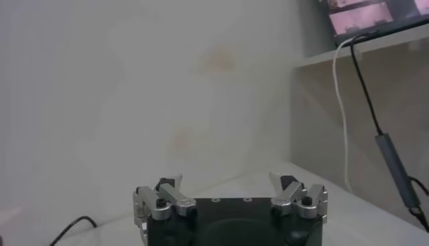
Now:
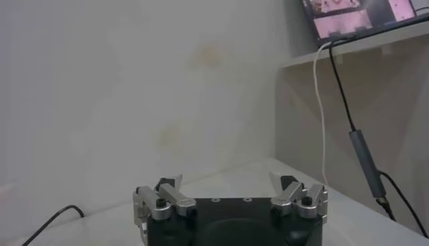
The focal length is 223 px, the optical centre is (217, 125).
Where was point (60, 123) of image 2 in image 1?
[70, 133]
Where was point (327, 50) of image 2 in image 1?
[348, 48]
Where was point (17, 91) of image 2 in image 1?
[27, 102]
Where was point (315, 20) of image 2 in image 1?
[331, 16]
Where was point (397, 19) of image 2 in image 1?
[421, 12]
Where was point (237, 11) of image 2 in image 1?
[248, 10]
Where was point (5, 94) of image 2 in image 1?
[16, 105]
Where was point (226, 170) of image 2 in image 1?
[240, 176]
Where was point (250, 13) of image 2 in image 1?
[261, 11]
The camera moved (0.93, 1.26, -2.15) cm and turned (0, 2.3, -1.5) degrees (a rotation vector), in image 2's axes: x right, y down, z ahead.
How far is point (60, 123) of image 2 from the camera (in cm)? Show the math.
In image 1: (70, 133)
Lens distortion: small
Corrected for the turn = (70, 133) rotated by (0, -2.3, 1.5) degrees = (57, 129)
Shift in y = 129 - 123 = 6 px, too small to triangulate
Depth by eye: about 48.8 cm
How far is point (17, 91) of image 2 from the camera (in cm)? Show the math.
In image 1: (27, 102)
Lens distortion: small
Corrected for the turn = (27, 102) rotated by (0, -2.3, 1.5) degrees = (12, 96)
Shift in x = 12 - 17 = -5 px, too small to triangulate
Depth by eye: about 46.5 cm
